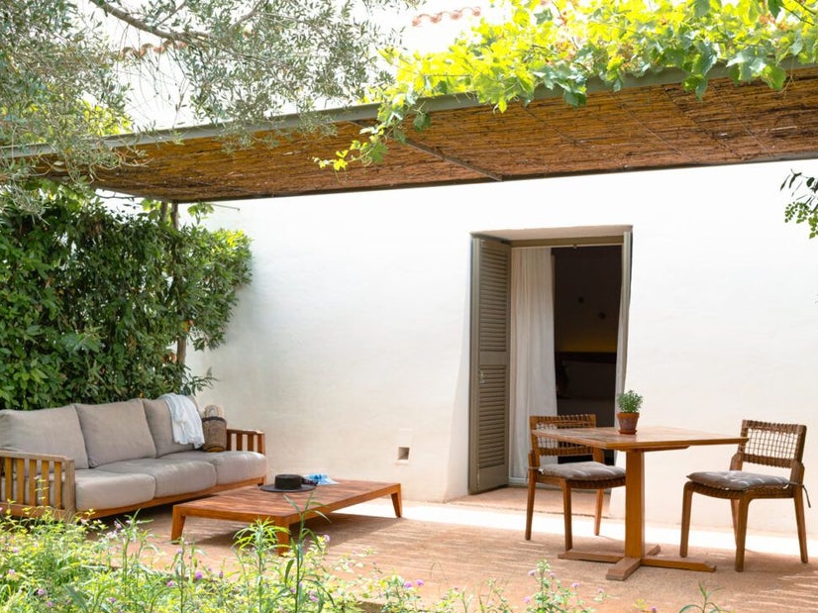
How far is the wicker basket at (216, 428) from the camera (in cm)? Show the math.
Edges: (214, 404), (215, 452)
True size ≈ 39.5 cm
Size in the image = sqrt((215 - 214)^2 + (452 - 404)^2) = 48 px
Focal length ≈ 1000 px
Distance from the camera = focal length * true size / size in the image = 1000 * 39.5 / 48 = 822.9 cm
